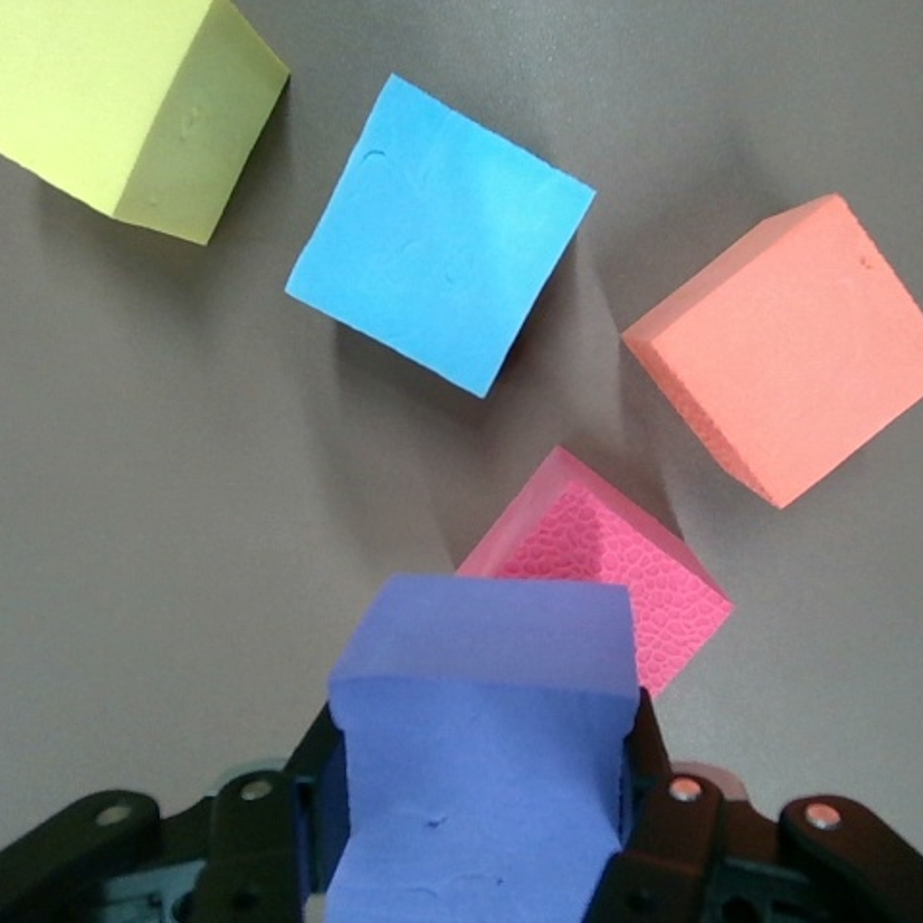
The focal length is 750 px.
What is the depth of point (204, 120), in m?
0.204
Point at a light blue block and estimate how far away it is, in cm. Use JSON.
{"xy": [439, 241], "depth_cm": 19.1}
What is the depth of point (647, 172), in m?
0.246
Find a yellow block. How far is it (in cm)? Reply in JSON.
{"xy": [135, 104], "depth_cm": 18.2}
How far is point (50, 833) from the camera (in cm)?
10.2
